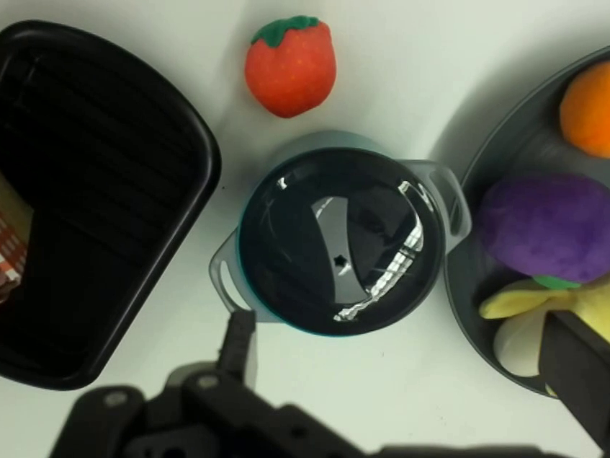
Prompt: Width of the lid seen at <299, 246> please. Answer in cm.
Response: 11.1 cm

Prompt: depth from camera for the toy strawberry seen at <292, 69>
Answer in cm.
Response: 29.5 cm

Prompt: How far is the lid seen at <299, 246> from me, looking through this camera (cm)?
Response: 28.8 cm

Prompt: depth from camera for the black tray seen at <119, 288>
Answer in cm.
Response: 40.0 cm

